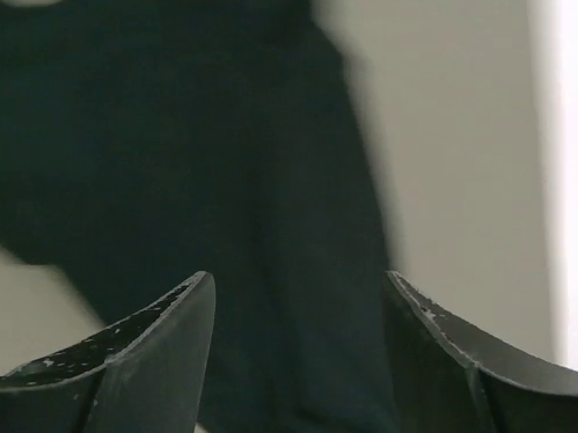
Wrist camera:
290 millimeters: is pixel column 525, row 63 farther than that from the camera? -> Yes.
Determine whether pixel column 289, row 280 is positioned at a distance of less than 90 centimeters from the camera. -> Yes.
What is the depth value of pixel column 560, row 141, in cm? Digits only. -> 54.5
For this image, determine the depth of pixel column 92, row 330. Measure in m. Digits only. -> 0.313
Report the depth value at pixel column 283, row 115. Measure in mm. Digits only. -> 370
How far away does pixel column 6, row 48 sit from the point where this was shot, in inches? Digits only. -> 11.3
